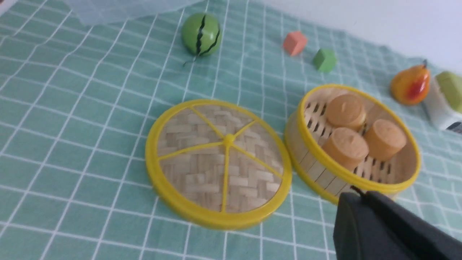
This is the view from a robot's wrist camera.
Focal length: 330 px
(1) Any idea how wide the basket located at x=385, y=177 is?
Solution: around 19.3 cm
